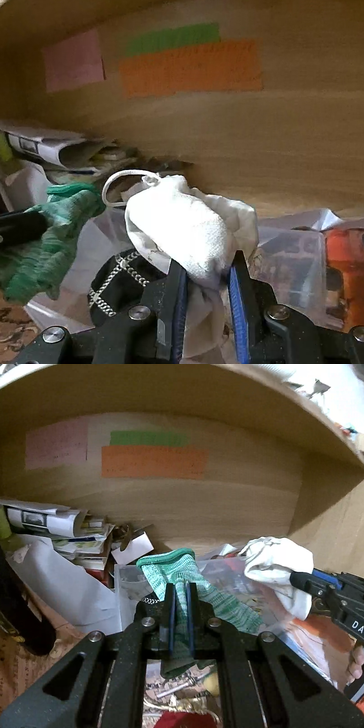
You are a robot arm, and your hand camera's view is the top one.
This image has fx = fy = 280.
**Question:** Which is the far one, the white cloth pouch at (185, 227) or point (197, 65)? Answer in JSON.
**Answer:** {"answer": "point (197, 65)"}

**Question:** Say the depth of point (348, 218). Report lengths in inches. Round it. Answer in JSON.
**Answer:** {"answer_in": 13}

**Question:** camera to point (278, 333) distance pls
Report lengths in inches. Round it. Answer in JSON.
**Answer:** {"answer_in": 3}

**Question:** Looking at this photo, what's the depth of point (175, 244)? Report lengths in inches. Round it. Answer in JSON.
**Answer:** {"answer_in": 5}

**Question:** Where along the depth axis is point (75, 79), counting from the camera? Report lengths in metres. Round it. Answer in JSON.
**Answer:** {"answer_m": 0.43}

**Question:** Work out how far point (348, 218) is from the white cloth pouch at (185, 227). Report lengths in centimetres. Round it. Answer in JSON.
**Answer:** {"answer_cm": 31}

